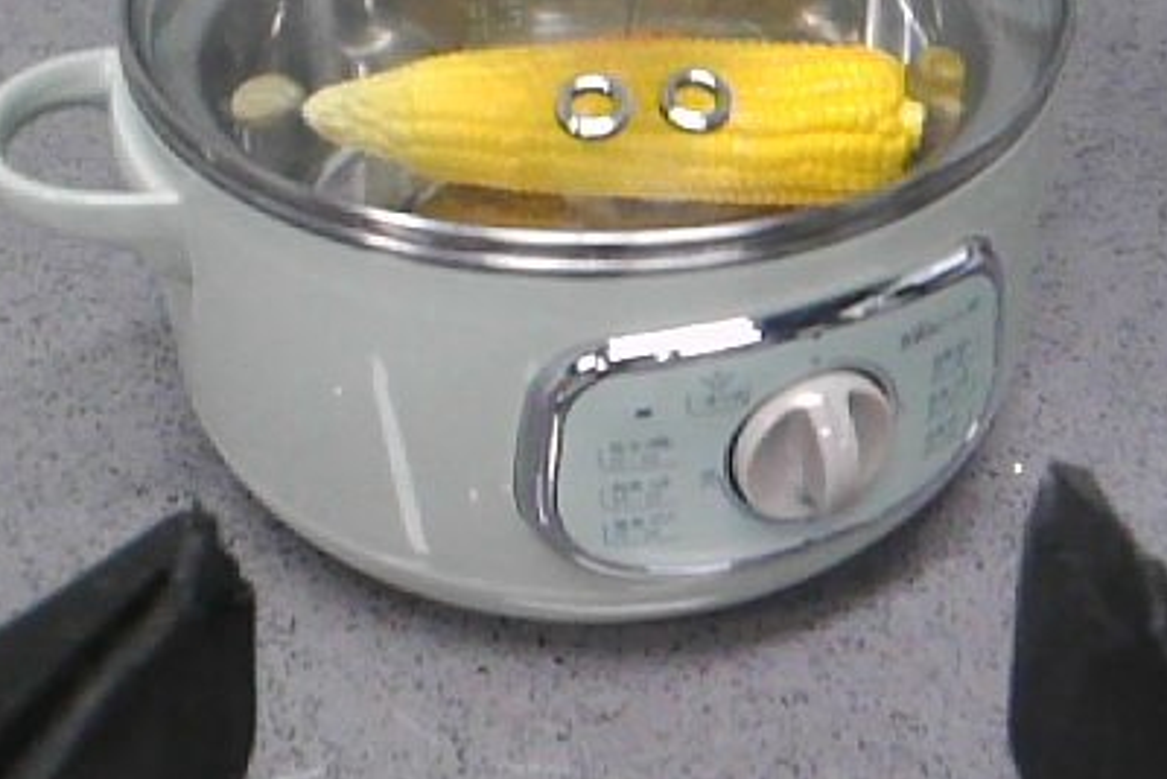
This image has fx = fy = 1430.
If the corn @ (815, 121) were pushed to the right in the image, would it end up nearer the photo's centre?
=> no
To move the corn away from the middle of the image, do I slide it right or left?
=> right
